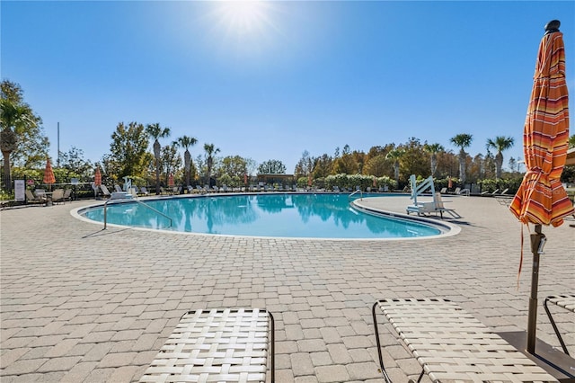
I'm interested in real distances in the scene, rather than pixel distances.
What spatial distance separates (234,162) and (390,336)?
47472mm

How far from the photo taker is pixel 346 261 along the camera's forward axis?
4426 mm

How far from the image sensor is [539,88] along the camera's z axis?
5.05 ft

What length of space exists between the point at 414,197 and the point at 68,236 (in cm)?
1116

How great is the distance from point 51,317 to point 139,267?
1.54m

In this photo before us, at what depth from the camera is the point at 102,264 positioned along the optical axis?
421 cm

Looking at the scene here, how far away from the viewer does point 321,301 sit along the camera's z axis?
2.91 metres

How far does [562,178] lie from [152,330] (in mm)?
36768

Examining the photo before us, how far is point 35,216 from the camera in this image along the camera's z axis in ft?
31.9

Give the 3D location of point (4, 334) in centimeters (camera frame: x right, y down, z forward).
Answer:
(-242, 123, 226)

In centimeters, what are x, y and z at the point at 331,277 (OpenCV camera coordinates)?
(61, 119, 367)

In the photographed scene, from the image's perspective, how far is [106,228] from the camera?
732 cm

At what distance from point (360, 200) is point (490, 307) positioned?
1481cm

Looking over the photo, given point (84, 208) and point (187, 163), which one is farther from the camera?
point (187, 163)

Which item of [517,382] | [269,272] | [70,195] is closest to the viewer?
[517,382]

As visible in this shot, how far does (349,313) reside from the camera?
265cm

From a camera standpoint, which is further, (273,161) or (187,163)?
(273,161)

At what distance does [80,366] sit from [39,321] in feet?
3.46

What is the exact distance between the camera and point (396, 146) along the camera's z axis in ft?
143

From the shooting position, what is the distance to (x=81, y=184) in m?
19.1

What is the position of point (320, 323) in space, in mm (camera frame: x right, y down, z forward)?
(306, 1228, 2461)

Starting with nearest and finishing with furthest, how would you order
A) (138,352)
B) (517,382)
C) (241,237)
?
1. (517,382)
2. (138,352)
3. (241,237)

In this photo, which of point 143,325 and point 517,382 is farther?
point 143,325
